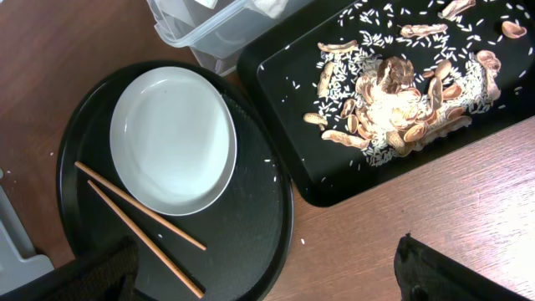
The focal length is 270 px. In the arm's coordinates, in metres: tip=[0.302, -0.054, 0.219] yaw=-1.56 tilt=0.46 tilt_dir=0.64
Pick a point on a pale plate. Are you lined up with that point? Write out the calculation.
Pale plate: pixel (171, 130)
Where the gripper would land: (320, 168)
Error right in the picture ~ -0.196 m
Error up in the picture ~ 0.043 m
Picture right, in the arm's axes = (cos(yaw), sin(yaw)) = (cos(-1.56), sin(-1.56)) = (0.011, -1.000)
Picture up, in the arm's axes = (-sin(yaw), cos(yaw)) = (1.000, 0.011)
Move = error right * picture right + error up * picture up = -0.196 * (0.011, -1.000) + 0.043 * (1.000, 0.011) = (0.041, 0.196) m
New position = tip + move = (0.302, -0.054) + (0.041, 0.196) = (0.343, 0.142) m
Distance to move = sqrt(0.041**2 + 0.196**2) = 0.200 m
Lined up (within 0.02 m)? 0.200 >= 0.02, so no
